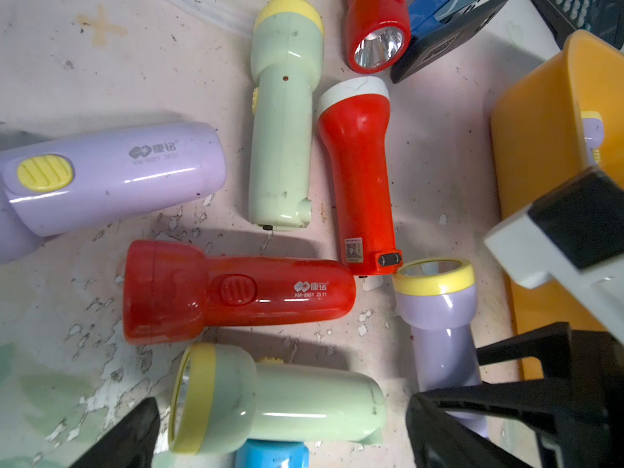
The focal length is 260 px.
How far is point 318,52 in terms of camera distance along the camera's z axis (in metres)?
0.165

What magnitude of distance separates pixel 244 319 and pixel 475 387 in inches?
5.86

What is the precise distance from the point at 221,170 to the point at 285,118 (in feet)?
0.158

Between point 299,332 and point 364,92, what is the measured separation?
0.490 ft

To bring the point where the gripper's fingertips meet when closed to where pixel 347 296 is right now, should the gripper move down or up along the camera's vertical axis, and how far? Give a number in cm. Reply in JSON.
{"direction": "up", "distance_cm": 2.1}

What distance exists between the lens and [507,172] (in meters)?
0.289

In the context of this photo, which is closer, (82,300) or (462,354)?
(82,300)

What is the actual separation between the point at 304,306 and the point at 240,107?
131 millimetres

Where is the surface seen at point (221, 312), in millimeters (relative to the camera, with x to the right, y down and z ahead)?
(-43, 35, 117)

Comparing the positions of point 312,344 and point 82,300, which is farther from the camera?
point 312,344

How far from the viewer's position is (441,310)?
16.3 centimetres

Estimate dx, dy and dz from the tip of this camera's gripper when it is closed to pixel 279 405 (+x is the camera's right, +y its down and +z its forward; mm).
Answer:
(-6, 23, 33)

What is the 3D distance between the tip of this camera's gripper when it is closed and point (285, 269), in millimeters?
60

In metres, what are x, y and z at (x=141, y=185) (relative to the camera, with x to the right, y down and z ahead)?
(-0.077, -0.020, 0.111)

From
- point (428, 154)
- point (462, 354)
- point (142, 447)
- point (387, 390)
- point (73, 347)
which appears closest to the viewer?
point (142, 447)

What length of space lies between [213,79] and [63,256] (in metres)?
0.133

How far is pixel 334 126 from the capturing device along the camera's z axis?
0.179 metres

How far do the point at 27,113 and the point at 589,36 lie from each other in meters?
0.414

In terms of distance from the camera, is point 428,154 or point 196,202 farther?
point 428,154

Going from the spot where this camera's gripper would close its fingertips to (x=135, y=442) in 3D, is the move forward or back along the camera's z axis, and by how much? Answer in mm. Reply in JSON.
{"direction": "back", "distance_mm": 23}

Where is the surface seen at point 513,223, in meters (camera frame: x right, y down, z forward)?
(0.095, -0.004, 0.138)

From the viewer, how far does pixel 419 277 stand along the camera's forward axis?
6.45 inches

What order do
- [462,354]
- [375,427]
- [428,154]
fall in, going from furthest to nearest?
[428,154], [462,354], [375,427]

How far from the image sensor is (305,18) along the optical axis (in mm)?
158

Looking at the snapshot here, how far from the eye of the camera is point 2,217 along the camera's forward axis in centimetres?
8.4

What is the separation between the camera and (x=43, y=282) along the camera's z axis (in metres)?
0.114

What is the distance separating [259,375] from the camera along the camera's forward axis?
0.412ft
